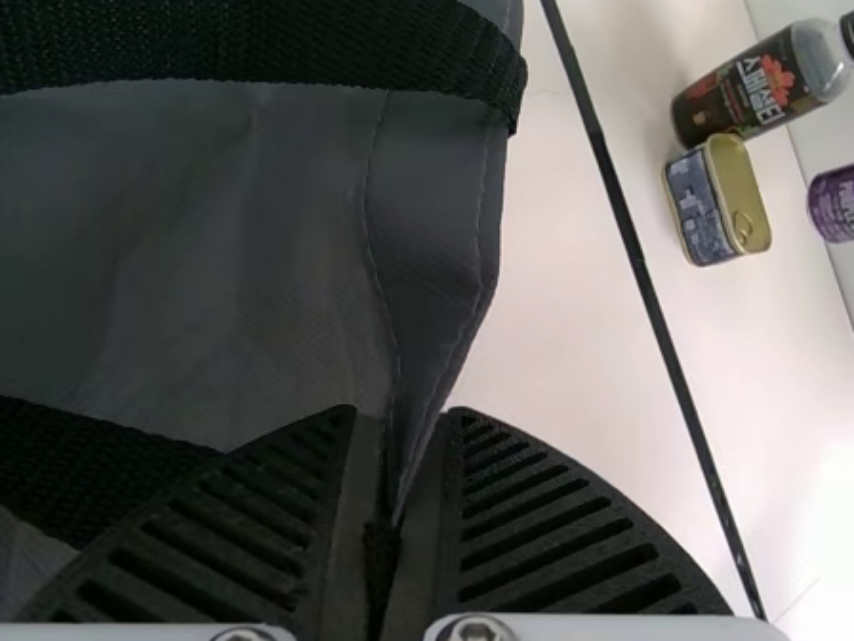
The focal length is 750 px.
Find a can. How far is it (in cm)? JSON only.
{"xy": [713, 193], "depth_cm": 58.1}
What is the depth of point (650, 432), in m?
0.550
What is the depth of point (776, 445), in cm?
64.5
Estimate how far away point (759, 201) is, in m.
0.599
